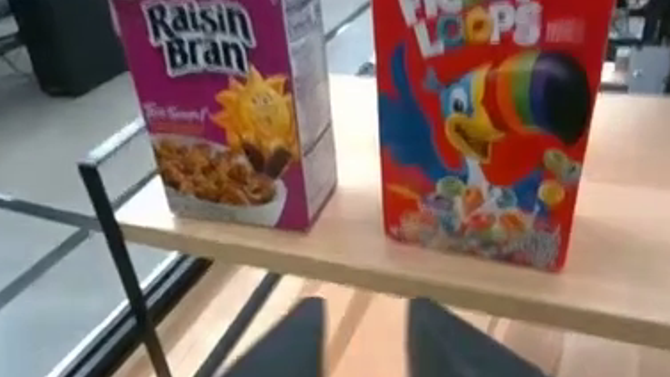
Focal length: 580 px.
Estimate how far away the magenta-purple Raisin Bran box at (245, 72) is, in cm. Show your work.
True span: about 8.0 cm
Opposite edges: (134, 84), (325, 65)
Span in the image = sqrt((325 - 134)^2 + (84 - 65)^2) = 192 px
Depth = focal length * true span / span in the image = 580 * 8.0 / 192 = 24.2 cm
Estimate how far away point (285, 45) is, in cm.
20.9
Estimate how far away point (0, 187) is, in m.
2.404
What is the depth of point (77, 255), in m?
1.946
